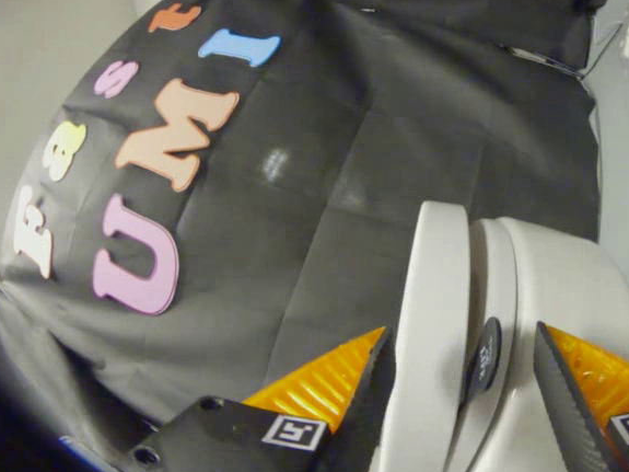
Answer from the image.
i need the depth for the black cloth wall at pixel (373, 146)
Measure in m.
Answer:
approx. 0.842 m
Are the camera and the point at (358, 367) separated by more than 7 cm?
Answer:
yes
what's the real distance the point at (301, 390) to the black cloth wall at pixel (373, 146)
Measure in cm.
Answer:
approx. 81.5 cm
